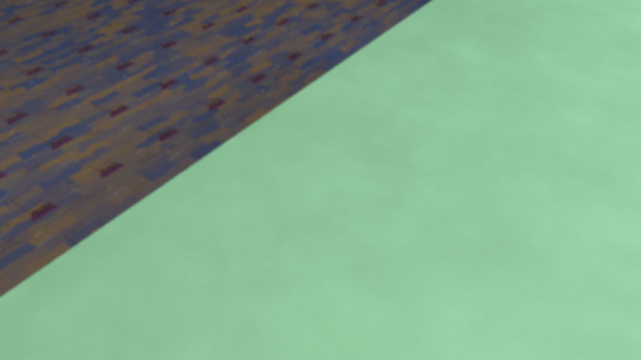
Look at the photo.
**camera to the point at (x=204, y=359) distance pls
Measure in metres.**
0.253 metres

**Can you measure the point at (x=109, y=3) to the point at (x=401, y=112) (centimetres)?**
221.1 centimetres

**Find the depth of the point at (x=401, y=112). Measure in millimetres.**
410 millimetres

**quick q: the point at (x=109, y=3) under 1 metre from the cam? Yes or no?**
no

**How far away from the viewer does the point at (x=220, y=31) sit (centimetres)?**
217.3 centimetres

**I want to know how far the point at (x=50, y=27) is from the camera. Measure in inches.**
84.4 inches

